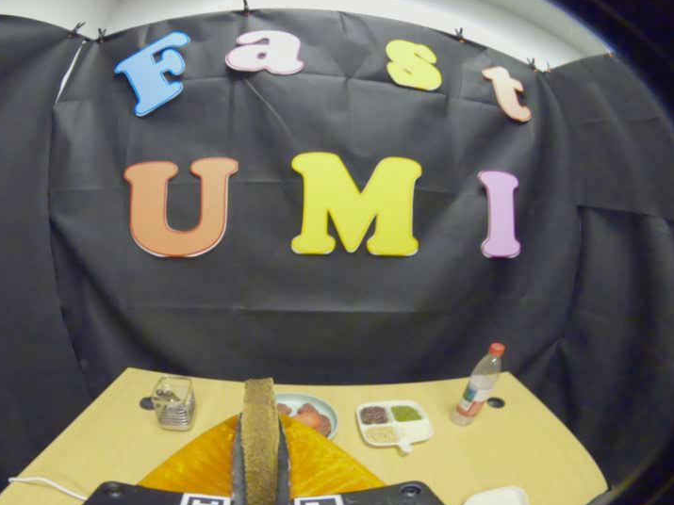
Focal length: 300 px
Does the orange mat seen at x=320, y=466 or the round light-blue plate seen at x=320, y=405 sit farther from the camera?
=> The round light-blue plate.
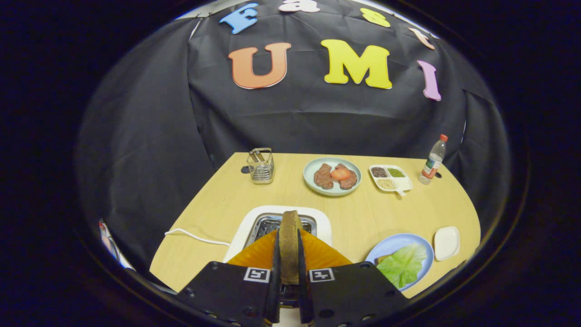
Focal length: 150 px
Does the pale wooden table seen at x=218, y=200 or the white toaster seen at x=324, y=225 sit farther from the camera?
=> The pale wooden table.
